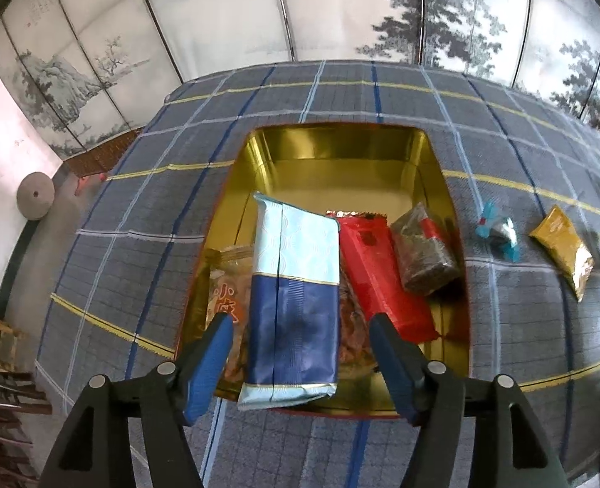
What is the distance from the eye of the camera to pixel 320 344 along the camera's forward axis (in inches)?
5.24

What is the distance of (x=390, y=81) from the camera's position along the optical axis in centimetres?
36.2

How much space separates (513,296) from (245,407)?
0.223 meters

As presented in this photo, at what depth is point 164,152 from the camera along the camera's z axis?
33.9 cm

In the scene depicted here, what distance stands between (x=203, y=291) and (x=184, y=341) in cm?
3.7

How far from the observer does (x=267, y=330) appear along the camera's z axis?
0.126 meters

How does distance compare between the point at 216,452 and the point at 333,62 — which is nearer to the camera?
the point at 216,452

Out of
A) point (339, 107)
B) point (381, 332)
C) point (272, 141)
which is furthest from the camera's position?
point (339, 107)

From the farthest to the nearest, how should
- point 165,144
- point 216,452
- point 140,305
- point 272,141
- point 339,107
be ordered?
1. point 165,144
2. point 339,107
3. point 272,141
4. point 140,305
5. point 216,452

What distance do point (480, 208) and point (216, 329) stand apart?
254 millimetres

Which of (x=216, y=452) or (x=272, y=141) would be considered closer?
(x=216, y=452)

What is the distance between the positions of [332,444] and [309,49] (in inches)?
43.36

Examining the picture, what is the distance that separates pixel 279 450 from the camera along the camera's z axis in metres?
0.135

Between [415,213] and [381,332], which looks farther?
[415,213]

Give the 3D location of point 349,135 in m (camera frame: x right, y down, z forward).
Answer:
(0.048, -0.107, 0.232)

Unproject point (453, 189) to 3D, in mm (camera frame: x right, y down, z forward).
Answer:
(158, -57, 226)

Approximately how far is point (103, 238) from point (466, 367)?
39.6 cm

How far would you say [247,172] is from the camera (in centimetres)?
23.8

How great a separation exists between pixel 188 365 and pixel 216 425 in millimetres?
123

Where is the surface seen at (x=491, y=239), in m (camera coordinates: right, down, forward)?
(0.169, -0.006, 0.181)

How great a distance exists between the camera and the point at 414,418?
5.9cm

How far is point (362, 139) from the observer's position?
234mm

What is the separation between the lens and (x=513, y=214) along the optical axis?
0.201m
